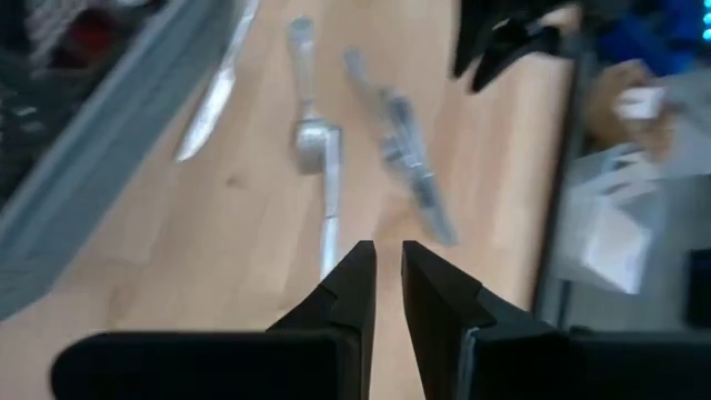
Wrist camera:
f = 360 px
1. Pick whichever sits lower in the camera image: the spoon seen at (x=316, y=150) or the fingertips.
The fingertips.
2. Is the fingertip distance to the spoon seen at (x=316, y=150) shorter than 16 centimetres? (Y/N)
N.
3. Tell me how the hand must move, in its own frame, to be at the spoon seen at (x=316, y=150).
5.6 centimetres left, 4.2 centimetres down, 32.4 centimetres forward.
